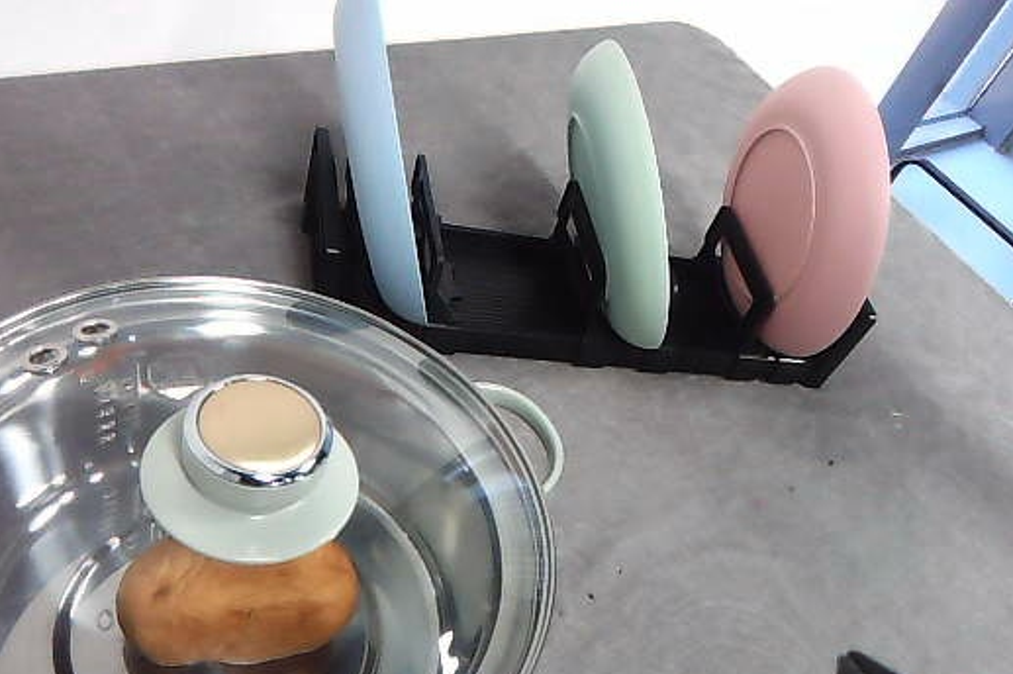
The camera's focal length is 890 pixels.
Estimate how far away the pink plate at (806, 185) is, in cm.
61.2
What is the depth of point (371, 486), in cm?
45.8
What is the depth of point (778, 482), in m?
0.650
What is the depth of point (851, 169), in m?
0.563
